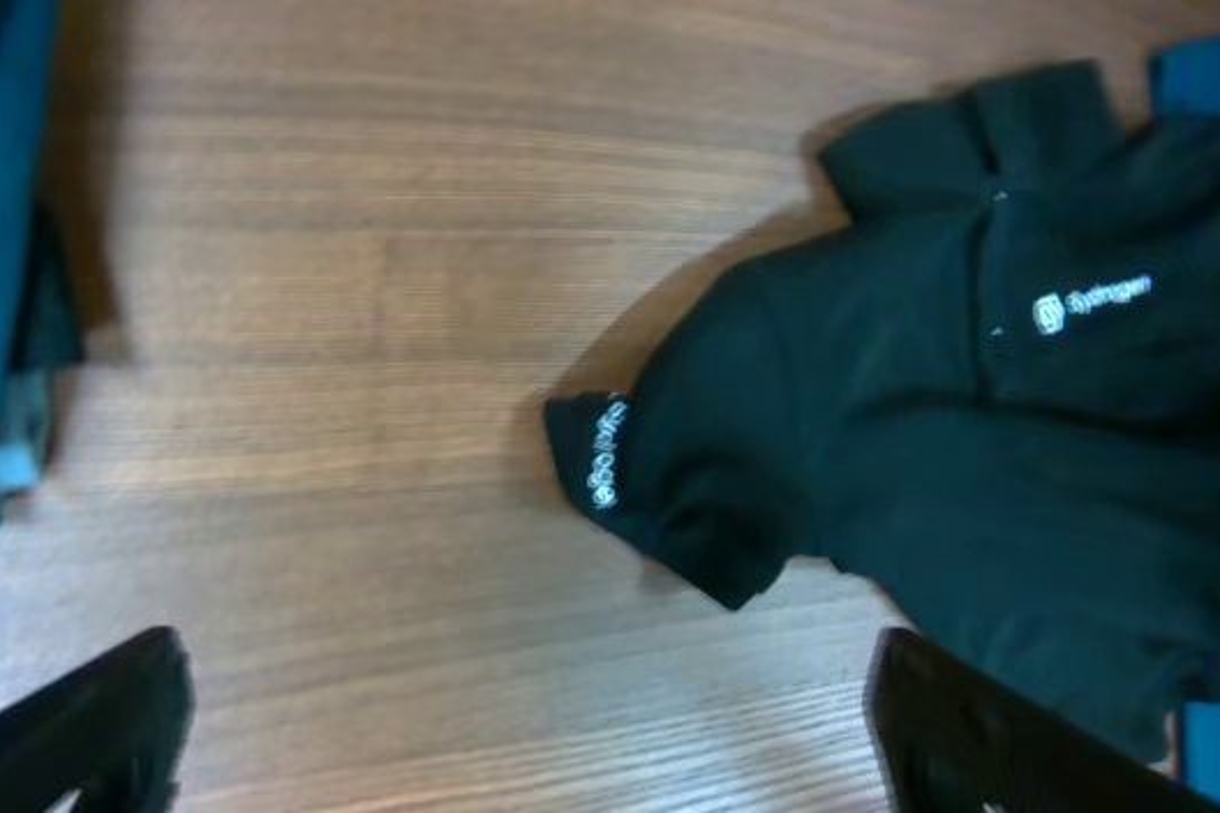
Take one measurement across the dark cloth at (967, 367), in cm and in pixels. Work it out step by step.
Actual size ≈ 32.2 cm
Opposite edges: (885, 591), (1081, 62)
Apparent size = sqrt((1081 - 885)^2 + (591 - 62)^2) = 564 px
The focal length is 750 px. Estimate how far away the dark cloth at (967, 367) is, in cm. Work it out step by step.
Distance = focal length * actual size / apparent size = 750 * 32.2 / 564 = 42.8 cm
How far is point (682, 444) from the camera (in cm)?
35.1
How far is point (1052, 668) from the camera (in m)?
0.459
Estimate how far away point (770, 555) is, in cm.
35.3
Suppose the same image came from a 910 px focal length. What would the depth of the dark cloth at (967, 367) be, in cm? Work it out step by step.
Distance = focal length * actual size / apparent size = 910 * 32.2 / 564 = 52.0 cm
